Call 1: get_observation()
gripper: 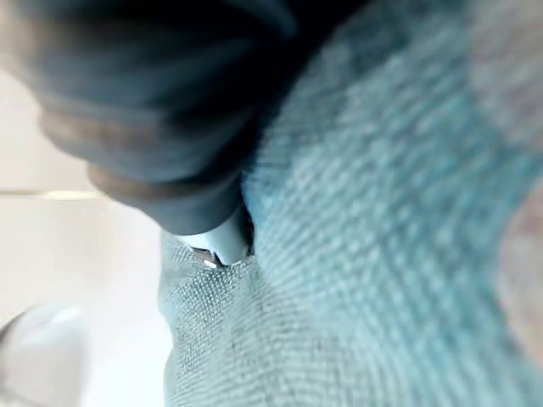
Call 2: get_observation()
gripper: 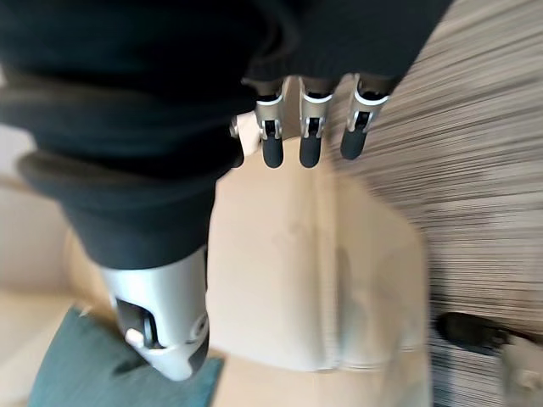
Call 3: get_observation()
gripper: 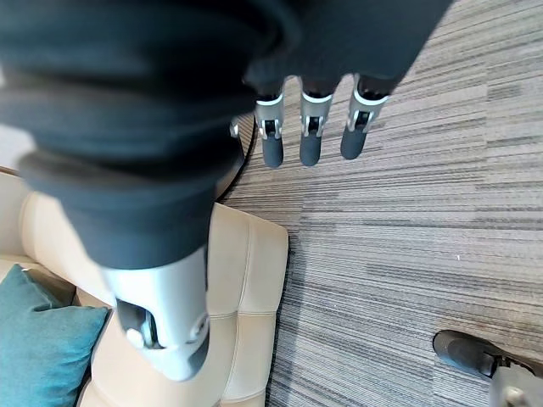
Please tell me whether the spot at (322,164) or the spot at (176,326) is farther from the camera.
The spot at (322,164).
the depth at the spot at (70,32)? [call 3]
0.037m.
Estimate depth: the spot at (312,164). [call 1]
0.063m.
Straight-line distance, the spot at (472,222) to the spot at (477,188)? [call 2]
0.072m.
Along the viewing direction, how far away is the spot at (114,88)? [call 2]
0.043m.
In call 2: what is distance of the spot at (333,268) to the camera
0.319m.
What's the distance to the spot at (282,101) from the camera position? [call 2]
0.134m.
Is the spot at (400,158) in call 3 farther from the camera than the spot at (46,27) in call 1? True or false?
True.
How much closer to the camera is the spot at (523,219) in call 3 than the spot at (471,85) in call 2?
0.088m.
